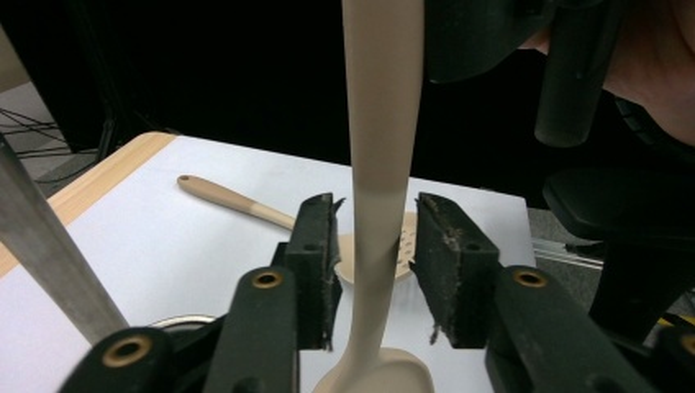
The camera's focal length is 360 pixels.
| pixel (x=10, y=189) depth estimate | 12cm |
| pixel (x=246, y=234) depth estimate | 40cm |
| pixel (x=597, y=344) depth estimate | 5cm |
